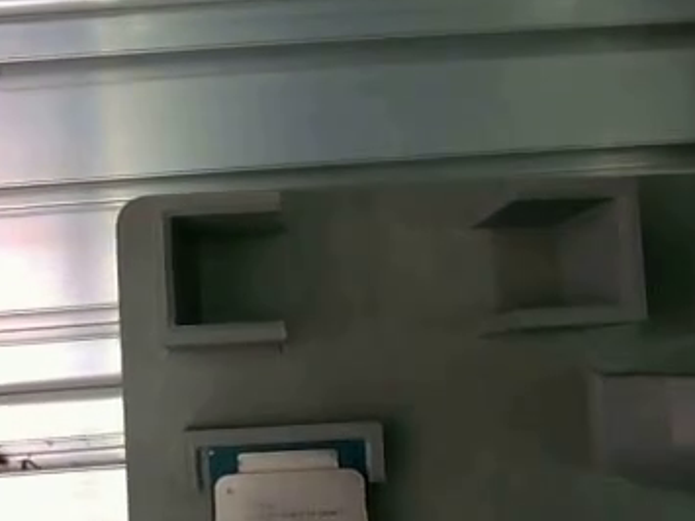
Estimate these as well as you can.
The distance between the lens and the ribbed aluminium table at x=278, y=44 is 25.3 cm.
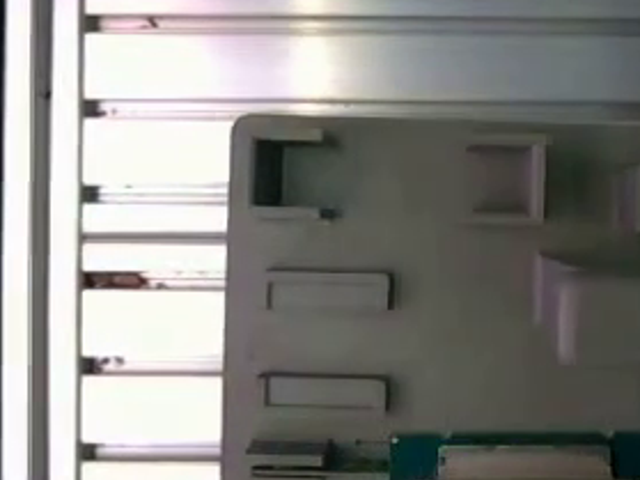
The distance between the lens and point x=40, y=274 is 45.0 cm.
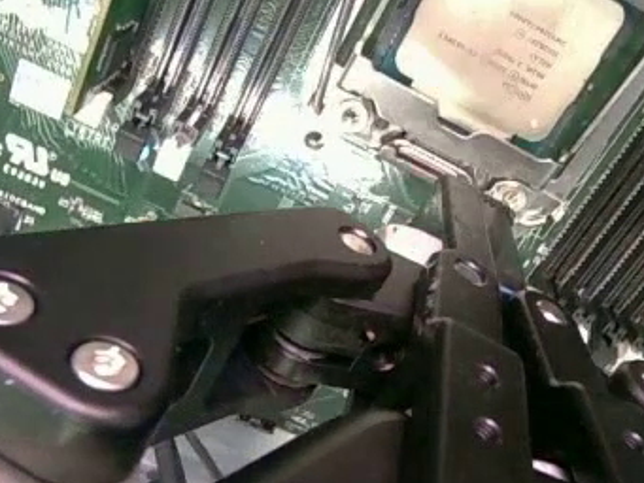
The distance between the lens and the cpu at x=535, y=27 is 17.1 cm.
